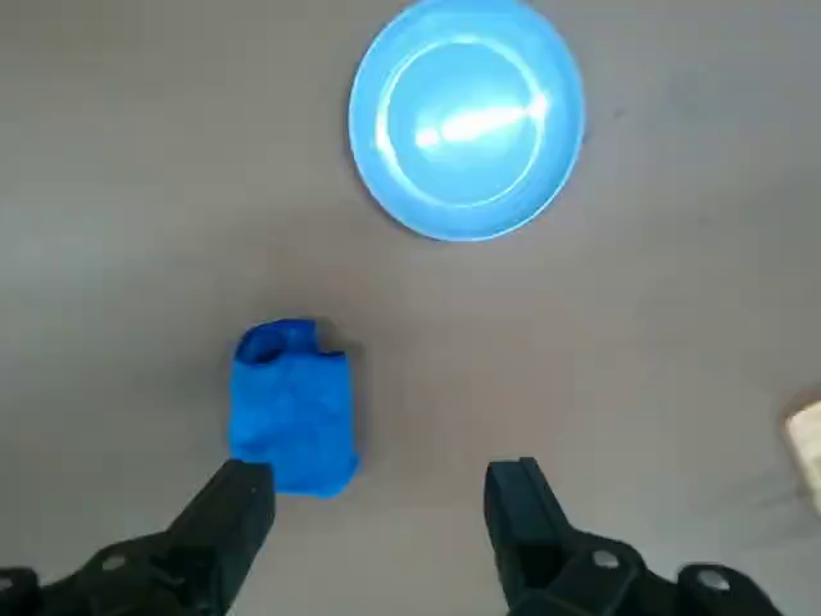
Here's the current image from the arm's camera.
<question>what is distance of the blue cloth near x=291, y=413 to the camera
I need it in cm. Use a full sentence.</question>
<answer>From the lens, the blue cloth near x=291, y=413 is about 46.2 centimetres away.</answer>
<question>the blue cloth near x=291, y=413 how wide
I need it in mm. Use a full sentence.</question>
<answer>The breadth of the blue cloth near x=291, y=413 is about 110 millimetres.</answer>
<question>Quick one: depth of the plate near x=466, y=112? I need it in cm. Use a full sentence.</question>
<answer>The estimated depth of the plate near x=466, y=112 from the camera is 42.8 centimetres.</answer>
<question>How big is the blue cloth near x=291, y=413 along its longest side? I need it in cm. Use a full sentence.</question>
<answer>Lengthwise, the blue cloth near x=291, y=413 comes in at around 17.3 centimetres.</answer>
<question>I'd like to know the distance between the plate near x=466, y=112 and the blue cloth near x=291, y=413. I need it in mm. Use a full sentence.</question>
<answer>The segment joining the plate near x=466, y=112 and the blue cloth near x=291, y=413 has a length of 313 millimetres.</answer>
